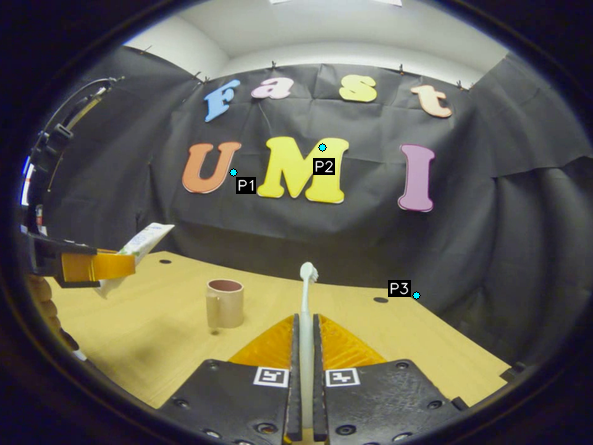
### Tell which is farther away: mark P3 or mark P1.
Mark P1, it's more distant.

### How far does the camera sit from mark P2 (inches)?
Estimated at 31.8 in.

